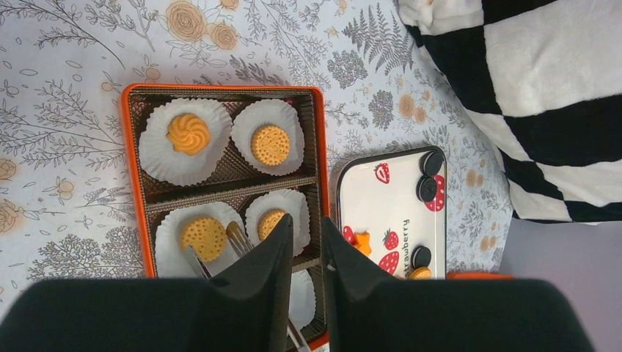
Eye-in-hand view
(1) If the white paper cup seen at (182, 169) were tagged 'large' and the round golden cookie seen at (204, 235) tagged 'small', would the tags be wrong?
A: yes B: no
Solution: B
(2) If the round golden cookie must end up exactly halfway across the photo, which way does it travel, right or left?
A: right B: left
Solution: A
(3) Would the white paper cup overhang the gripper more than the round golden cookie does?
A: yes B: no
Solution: A
